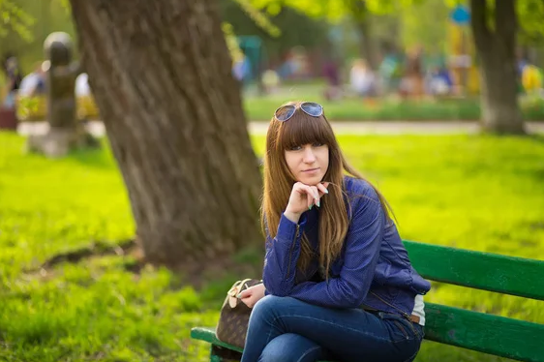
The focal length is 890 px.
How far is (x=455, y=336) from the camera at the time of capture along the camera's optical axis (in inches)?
134

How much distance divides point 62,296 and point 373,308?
2.93 metres

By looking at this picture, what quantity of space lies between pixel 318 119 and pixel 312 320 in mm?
706

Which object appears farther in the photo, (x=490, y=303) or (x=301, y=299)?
(x=490, y=303)

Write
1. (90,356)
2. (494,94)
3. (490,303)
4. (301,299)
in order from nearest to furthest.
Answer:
(301,299)
(90,356)
(490,303)
(494,94)

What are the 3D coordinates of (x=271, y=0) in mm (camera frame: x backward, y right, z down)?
(-14742, -8, -2987)

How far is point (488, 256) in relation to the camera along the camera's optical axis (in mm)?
3291

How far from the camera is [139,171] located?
6041mm

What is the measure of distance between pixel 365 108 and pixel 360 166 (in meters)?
11.8

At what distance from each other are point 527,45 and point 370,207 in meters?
29.2

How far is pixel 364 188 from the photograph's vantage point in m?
3.19

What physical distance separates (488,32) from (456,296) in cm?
990

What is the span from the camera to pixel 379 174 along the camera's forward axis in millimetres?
11052

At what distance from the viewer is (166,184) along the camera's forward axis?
6.02 meters

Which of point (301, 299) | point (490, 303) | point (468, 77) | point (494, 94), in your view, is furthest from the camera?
point (468, 77)

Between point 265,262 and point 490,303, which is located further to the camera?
point 490,303

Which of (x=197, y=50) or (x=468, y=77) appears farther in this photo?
(x=468, y=77)

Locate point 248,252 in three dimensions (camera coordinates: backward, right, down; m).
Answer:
(-6.16, -0.16, 0.49)

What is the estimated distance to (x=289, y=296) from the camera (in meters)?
3.16

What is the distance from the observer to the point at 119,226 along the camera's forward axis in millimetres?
7905

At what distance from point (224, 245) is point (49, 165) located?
25.1ft

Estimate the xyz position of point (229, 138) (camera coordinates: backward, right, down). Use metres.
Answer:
(-6.07, -0.29, -0.29)

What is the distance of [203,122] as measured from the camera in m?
5.97
